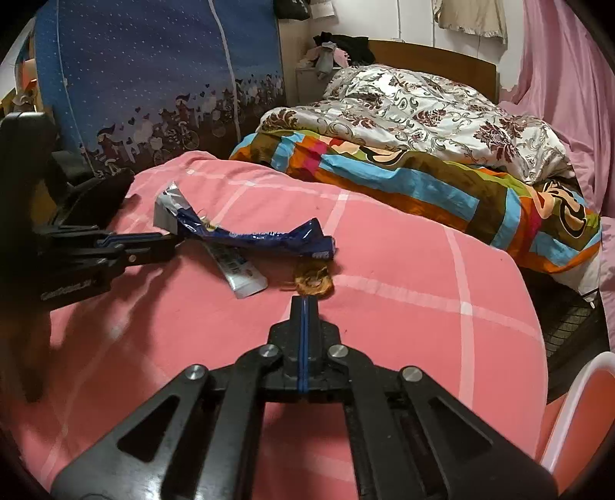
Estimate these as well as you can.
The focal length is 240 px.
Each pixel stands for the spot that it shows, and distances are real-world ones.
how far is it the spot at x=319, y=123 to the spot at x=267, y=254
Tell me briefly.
That's roughly 0.599m.

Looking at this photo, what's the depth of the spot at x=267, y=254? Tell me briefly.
It's 0.171m away.

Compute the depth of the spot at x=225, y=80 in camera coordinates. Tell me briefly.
It's about 0.952m away.

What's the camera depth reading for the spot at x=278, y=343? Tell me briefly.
It's roughly 0.092m from the lens.

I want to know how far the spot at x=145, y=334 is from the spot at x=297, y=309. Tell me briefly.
It's about 0.103m.

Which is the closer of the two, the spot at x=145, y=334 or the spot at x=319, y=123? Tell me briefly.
The spot at x=145, y=334, it seems.

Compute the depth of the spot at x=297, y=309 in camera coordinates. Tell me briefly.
Approximately 0.109m.

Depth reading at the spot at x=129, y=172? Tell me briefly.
The depth is 0.243m.

